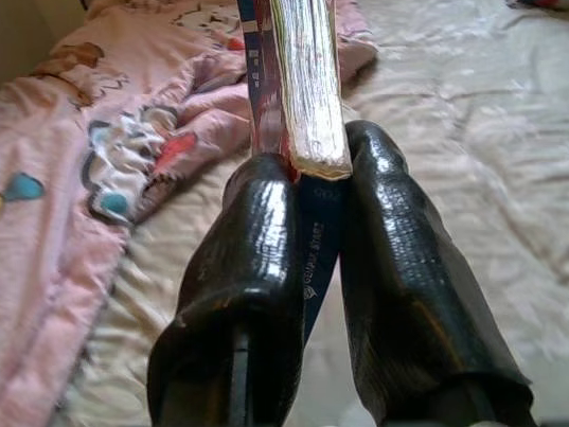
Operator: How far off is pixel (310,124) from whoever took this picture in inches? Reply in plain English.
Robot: Pixel (310,124) has a depth from the camera of 3.3 inches.
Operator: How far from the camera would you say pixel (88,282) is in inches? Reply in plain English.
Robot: The camera is separated from pixel (88,282) by 15.6 inches.
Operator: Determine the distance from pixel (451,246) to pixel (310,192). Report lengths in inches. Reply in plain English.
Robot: Pixel (451,246) and pixel (310,192) are 1.0 inches apart.
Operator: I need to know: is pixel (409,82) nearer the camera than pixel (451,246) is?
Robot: No
